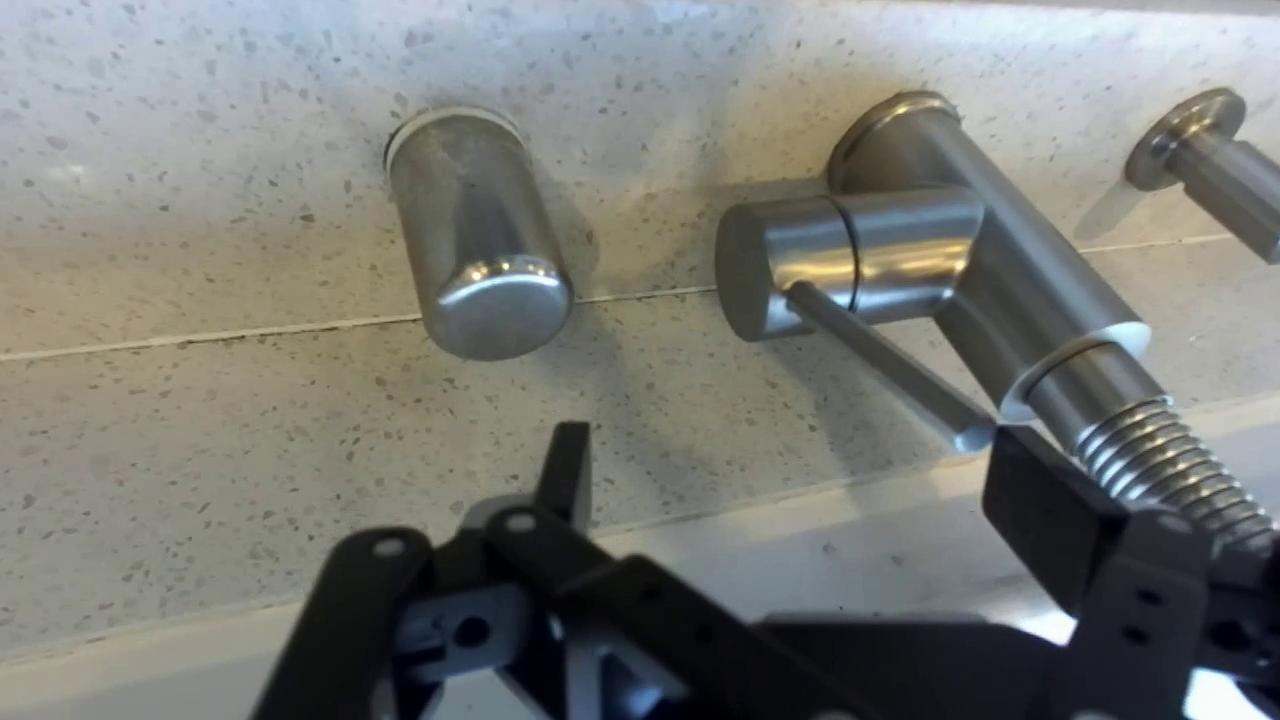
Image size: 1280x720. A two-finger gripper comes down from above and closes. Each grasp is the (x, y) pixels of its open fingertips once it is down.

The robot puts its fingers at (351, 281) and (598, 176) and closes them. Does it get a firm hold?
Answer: Yes

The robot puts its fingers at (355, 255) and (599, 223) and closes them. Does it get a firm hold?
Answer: Yes

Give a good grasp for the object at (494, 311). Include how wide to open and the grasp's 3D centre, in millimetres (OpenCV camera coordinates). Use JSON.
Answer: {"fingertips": [[371, 262], [587, 217]], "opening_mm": 64, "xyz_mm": [-48, -36, 216]}

